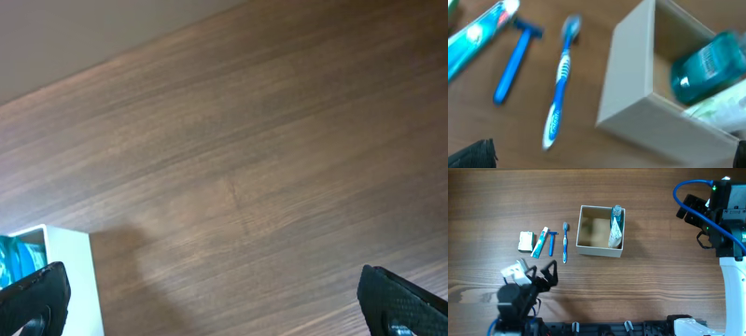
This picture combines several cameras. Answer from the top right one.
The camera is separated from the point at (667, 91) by 17 in.
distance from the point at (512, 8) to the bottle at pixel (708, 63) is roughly 12 in
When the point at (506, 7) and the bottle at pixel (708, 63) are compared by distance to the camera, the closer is the point at (506, 7).
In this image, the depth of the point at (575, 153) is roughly 12 in.
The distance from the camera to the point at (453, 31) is 11 in.
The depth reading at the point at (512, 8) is 12 in.
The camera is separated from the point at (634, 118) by 11 in.
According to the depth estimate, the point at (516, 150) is 10 in from the camera.
